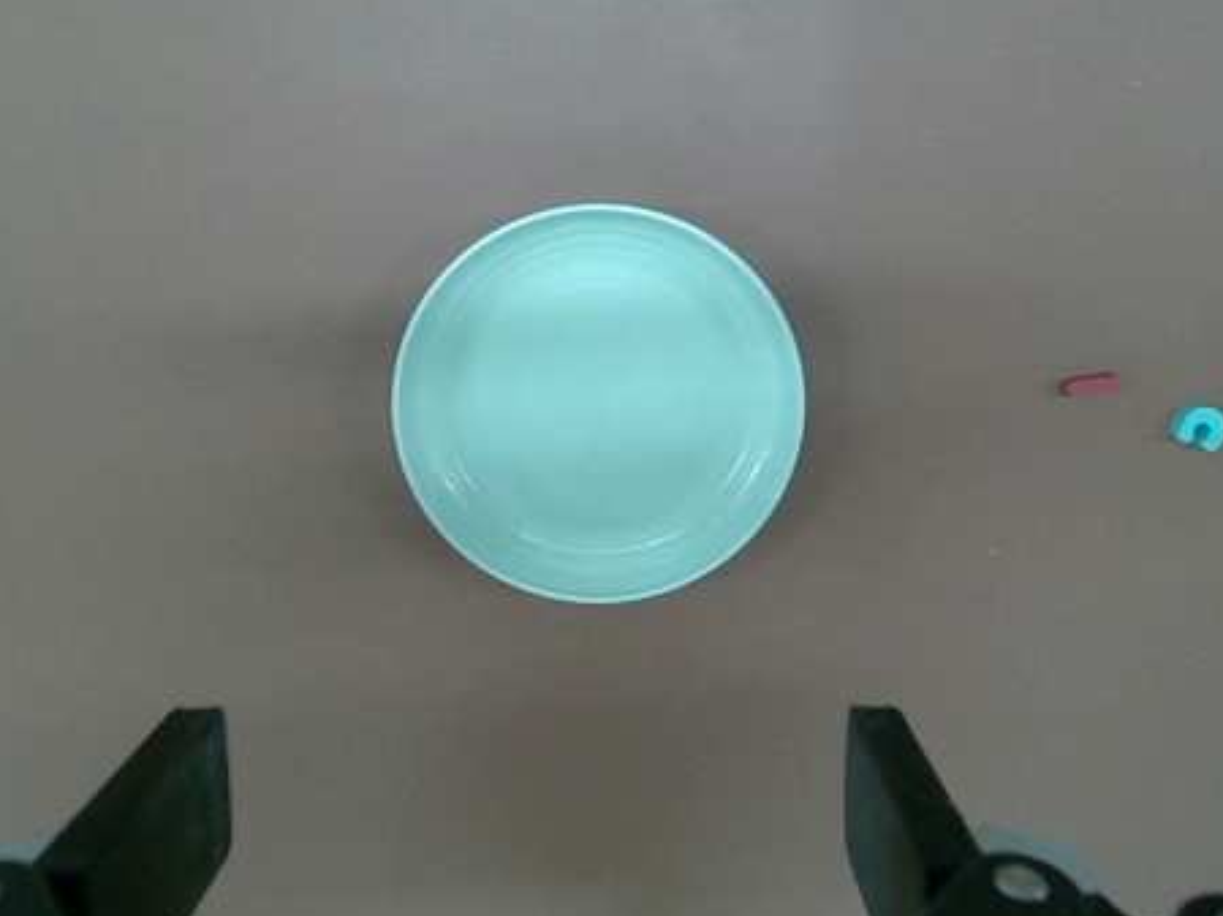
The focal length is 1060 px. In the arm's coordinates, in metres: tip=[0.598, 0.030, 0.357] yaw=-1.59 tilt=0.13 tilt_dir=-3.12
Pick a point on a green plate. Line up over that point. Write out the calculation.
Green plate: pixel (599, 406)
Going straight down, the gripper lands at: (580, 302)
Offset right in the image ≈ 0.008 m
Offset up in the image ≈ -0.053 m
Image right, in the arm's axes = (cos(yaw), sin(yaw)) = (cos(-1.59), sin(-1.59)) = (-0.019, -1.000)
Image up, in the arm's axes = (-sin(yaw), cos(yaw)) = (1.000, -0.019)
Move = offset right × image right + offset up × image up = 0.008 × (-0.019, -1.000) + (-0.053) × (1.000, -0.019) = (-0.053, -0.007) m
Target = tip + move = (0.598, 0.030) + (-0.053, -0.007) = (0.545, 0.023) m
Length of the move = √((-0.053)² + (-0.007)²) = 0.053 m
Lined up to begin with (within 0.02 m)? 0.053 ≥ 0.02, so no
